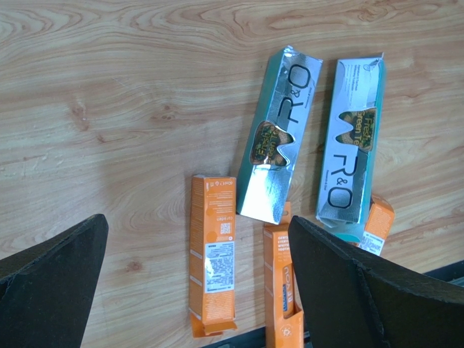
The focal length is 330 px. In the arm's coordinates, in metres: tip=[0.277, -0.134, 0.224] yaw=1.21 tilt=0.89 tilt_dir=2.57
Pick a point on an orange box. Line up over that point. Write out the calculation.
Orange box: pixel (211, 306)
Going straight down, the gripper lands at: (151, 198)
Error right in the image ≈ 0.061 m
Error up in the image ≈ -0.115 m
Image right, in the arm's axes = (cos(yaw), sin(yaw)) = (cos(1.21), sin(1.21)) = (0.353, 0.936)
Image up, in the arm's axes = (-sin(yaw), cos(yaw)) = (-0.936, 0.353)
Move = error right · image right + error up · image up = 0.061 · (0.353, 0.936) + (-0.115) · (-0.936, 0.353) = (0.129, 0.017) m
Target = tip + move = (0.277, -0.134) + (0.129, 0.017) = (0.406, -0.117) m
Length of the move = √(0.129² + 0.017²) = 0.130 m
Lined up to begin with (within 0.02 m)? 0.130 ≥ 0.02, so no
